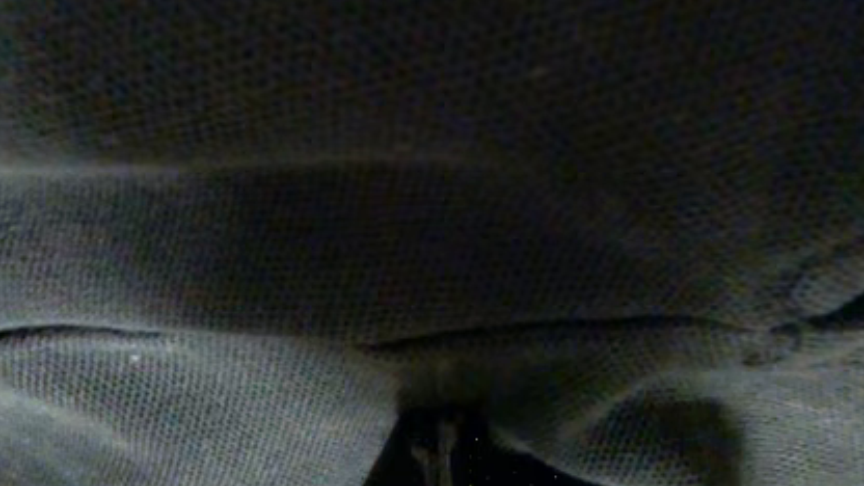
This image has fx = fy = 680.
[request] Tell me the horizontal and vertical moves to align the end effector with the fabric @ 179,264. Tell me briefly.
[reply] Move 0.030 metres to the left and 0.032 metres up.
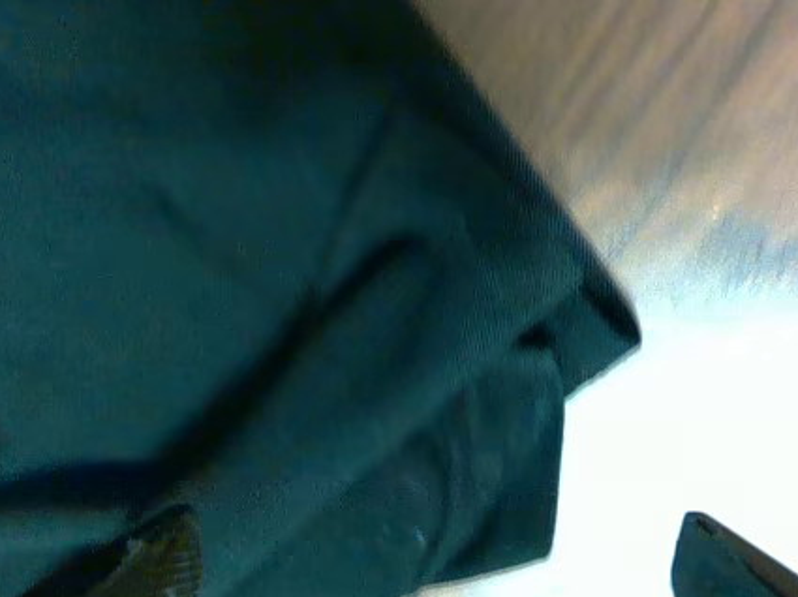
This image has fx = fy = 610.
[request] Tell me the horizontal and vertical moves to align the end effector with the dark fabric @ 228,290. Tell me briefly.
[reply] Move 0.067 metres to the left and 0.004 metres up.
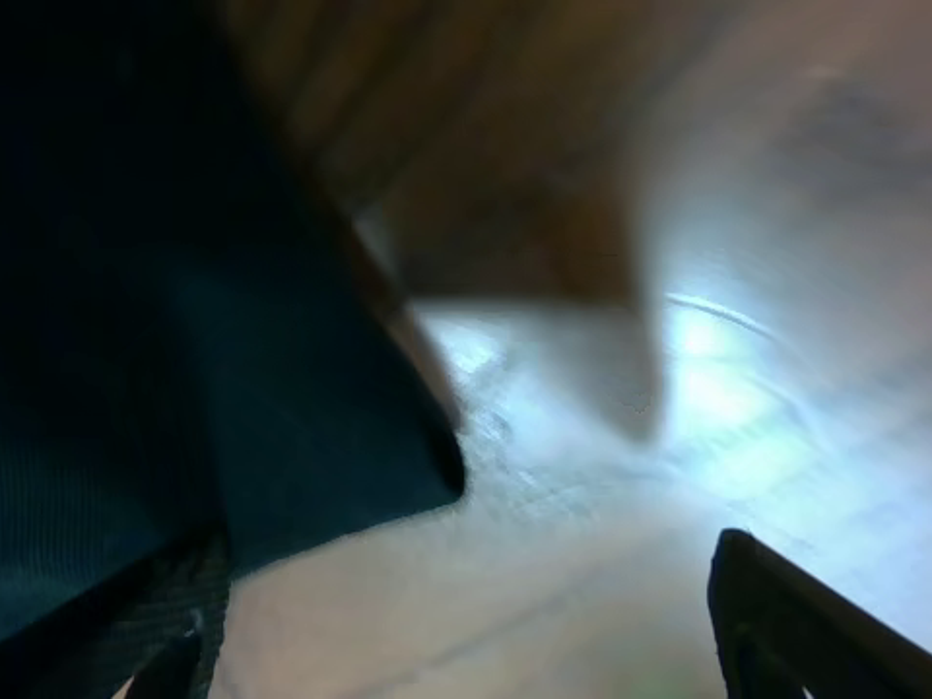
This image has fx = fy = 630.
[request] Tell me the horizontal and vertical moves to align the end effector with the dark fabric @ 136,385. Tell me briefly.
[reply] Move 0.051 metres to the left and 0.026 metres up.
